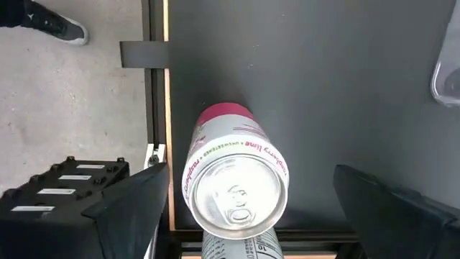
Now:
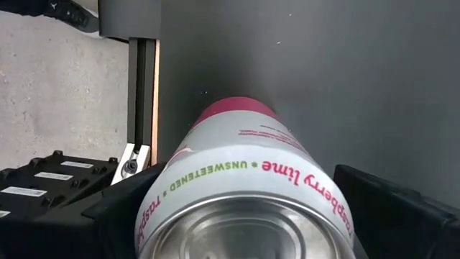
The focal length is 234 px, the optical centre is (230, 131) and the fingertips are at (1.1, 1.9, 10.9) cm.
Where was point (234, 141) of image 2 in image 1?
[231, 133]
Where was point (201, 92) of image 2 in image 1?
[200, 103]
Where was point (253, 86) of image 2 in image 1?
[236, 94]
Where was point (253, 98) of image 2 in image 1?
[236, 102]
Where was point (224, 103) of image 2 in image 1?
[217, 108]
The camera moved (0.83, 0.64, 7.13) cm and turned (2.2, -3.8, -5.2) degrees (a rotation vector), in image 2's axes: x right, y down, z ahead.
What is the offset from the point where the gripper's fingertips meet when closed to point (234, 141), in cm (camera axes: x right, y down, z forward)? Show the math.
Match in image 1: (231, 133)
Lens distortion: small
Corrected for the turn = (231, 133) rotated by (-2.2, 3.8, 5.2) degrees = (246, 143)
Disparity in x = 246 − 234 = 12 px
Pixels from centre = 246 − 230 = 16 px
Depth = (focal length × move right − pixels from centre × move ahead) / disparity = (234 × 0.83 − 16 × 7.13) / 12 = (194.22 − 114.08) / 12 = 80.14 / 12 = 6.7 cm
Right of the camera = (x − centre x) × depth / focal length = (234 − 230) × 6.7 / 234 = 0.1 cm
Down from the camera = (y − centre y) × depth / focal length = (141 − 131) × 6.7 / 234 = 0.3 cm
From the fingertips = (right, down, depth) − fingertips = (0.1, 0.3, 6.7) − (1.1, 1.9, 10.9) = (-1.0, -1.6, -4.2) cm
Between the fingers? no
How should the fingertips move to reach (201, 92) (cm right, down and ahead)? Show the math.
Match in image 1: (200, 103)
Lens distortion: small
Corrected for the turn = (200, 103) rotated by (-2.2, 3.8, 5.2) degrees = (218, 110)
Disparity in y = 110 − 92 = 18 px
Pixels from centre = 110 − 131 = -21 px
Depth = (focal length × move down − pixels from centre × move ahead) / disparity = (234 × 0.64 − (-21) × 7.13) / 18 = (149.76 − (-149.73)) / 18 = 299.49 / 18 = 16.6 cm
Right of the camera = (x − centre x) × depth / focal length = (201 − 230) × 16.6 / 234 = -2.1 cm
Down from the camera = (y − centre y) × depth / focal length = (92 − 131) × 16.6 / 234 = -2.8 cm
From the fingertips = (right, down, depth) − fingertips = (-2.1, -2.8, 16.6) − (1.1, 1.9, 10.9) = (-3.2, -4.7, 5.7) cm
Between the fingers? no
